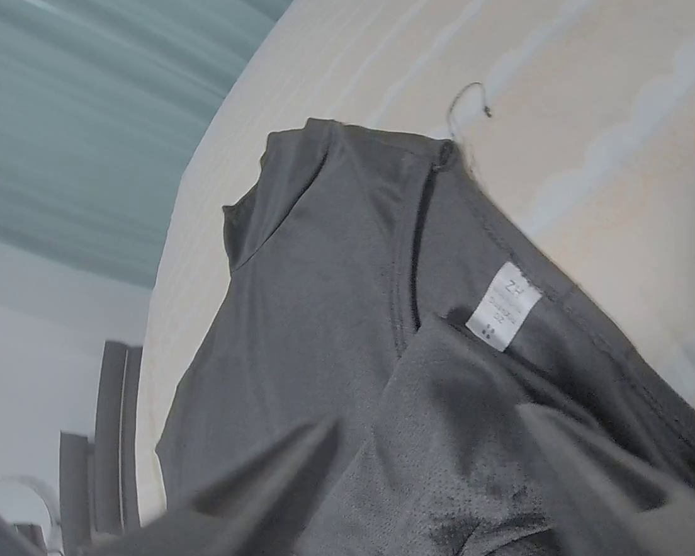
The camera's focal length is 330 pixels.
Depth comparison between the spot at (427, 73) and the spot at (242, 340): which is farther?
spot at (242, 340)

Which is closer to where the photo was taken from, the spot at (425, 350) or the spot at (593, 409)?
spot at (593, 409)

What's the camera depth reading for the spot at (329, 395) (centimetres)? Number only.
18.1

Straight-line distance, the spot at (427, 73) to the spot at (338, 159) (centimetres)? Number only.
8.8

Need depth of the spot at (674, 312) from the camera. (in centimetres) Number only.
6.7

Between the spot at (242, 340) and the spot at (425, 350), what's the distance (centimetres)? Number only.
20.9

Depth estimate for the spot at (338, 159), please. (in centimetres) Number only.
23.2

